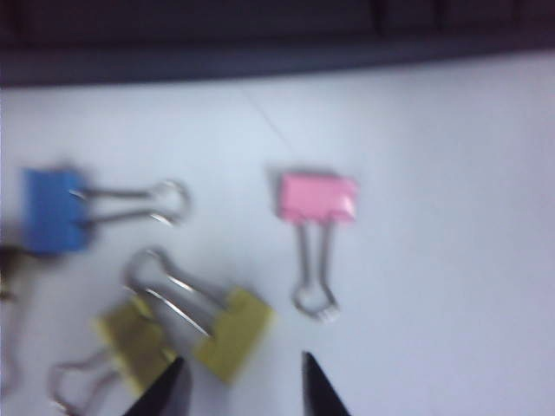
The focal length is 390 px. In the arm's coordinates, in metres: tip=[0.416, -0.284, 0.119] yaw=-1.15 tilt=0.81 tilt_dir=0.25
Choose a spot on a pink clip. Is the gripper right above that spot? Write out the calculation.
Pink clip: pixel (318, 198)
Spot straight below the gripper: (238, 358)
Offset right in the picture ≈ 0.024 m
Offset up in the picture ≈ 0.052 m
Picture right, in the arm's axes = (cos(yaw), sin(yaw)) = (cos(-1.15), sin(-1.15)) = (0.408, -0.913)
Picture up, in the arm's axes = (-sin(yaw), cos(yaw)) = (0.913, 0.408)
Move = offset right × picture right + offset up × picture up = 0.024 × (0.408, -0.913) + 0.052 × (0.913, 0.408) = (0.057, -0.001) m
New position = tip + move = (0.416, -0.284) + (0.057, -0.001) = (0.473, -0.285) m
Distance to move = √(0.057² + (-0.001)²) = 0.057 m
Lined up (within 0.02 m)? 0.057 ≥ 0.02, so no
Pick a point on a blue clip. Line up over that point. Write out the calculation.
Blue clip: pixel (54, 211)
Spot straight below the gripper: (238, 358)
Offset right in the picture ≈ -0.058 m
Offset up in the picture ≈ 0.041 m
Picture right, in the arm's axes = (cos(yaw), sin(yaw)) = (cos(-1.15), sin(-1.15)) = (0.408, -0.913)
Picture up, in the arm's axes = (-sin(yaw), cos(yaw)) = (0.913, 0.408)
Move = offset right × picture right + offset up × picture up = -0.058 × (0.408, -0.913) + 0.041 × (0.913, 0.408) = (0.014, 0.070) m
New position = tip + move = (0.416, -0.284) + (0.014, 0.070) = (0.430, -0.214) m
Distance to move = √(0.014² + 0.070²) = 0.071 m
Already lined up (within 0.02 m)? 0.071 ≥ 0.02, so no
